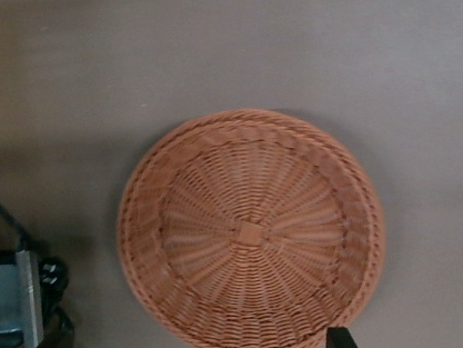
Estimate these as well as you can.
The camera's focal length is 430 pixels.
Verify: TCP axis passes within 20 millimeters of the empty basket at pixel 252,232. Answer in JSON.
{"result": false}
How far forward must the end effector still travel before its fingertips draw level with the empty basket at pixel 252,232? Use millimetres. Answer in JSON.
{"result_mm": 344}
